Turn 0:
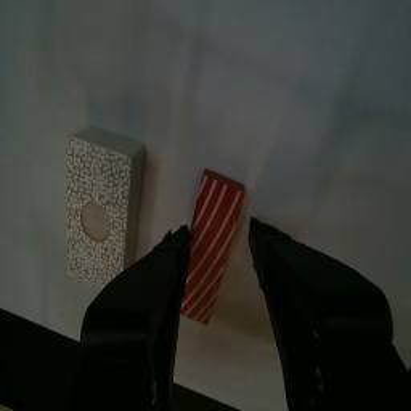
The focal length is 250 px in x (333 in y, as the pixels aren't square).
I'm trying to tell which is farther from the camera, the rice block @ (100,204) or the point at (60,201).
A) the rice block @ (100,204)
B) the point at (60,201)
B)
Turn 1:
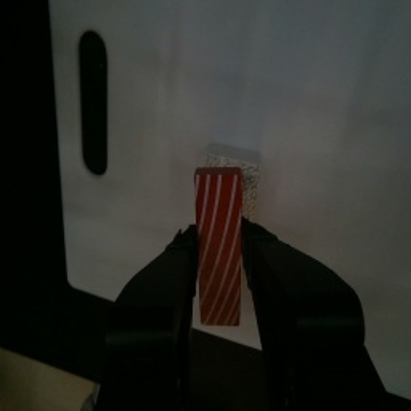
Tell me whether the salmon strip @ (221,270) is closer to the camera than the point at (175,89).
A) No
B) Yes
B)
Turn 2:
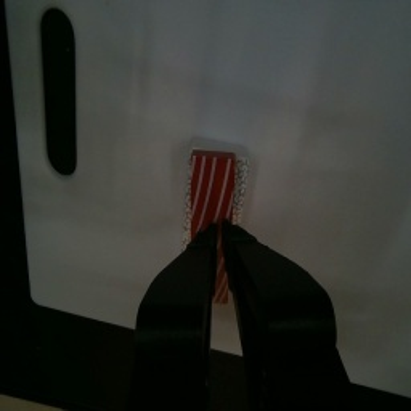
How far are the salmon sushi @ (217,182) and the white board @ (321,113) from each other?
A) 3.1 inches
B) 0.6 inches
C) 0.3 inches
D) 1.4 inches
A)
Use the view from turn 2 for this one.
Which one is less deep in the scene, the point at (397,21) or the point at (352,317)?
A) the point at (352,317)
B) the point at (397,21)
B)
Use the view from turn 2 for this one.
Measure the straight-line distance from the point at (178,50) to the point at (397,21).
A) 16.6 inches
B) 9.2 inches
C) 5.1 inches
C)
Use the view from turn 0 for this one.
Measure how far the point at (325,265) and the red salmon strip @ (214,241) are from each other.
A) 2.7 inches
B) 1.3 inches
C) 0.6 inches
A)
